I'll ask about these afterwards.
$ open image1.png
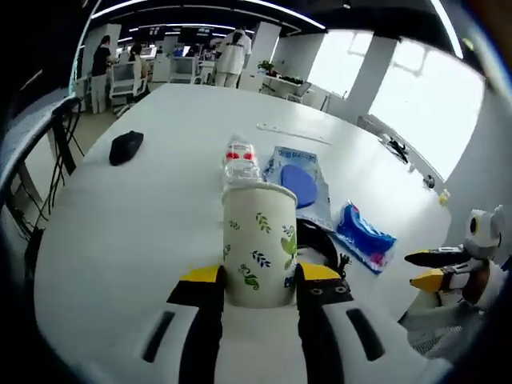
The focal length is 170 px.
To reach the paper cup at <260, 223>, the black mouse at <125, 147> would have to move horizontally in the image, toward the right.
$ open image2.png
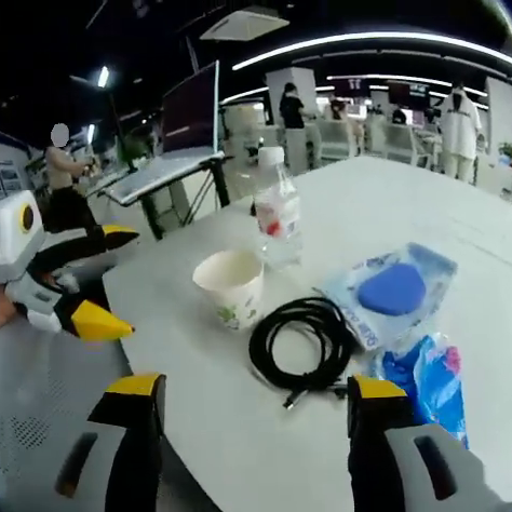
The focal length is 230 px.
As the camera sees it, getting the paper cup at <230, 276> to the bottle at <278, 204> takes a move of 6 cm right, 9 cm up and 0 cm forward.
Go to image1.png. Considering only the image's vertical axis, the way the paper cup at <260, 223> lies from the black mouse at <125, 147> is down.
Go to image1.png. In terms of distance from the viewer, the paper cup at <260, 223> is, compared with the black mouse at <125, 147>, closer.
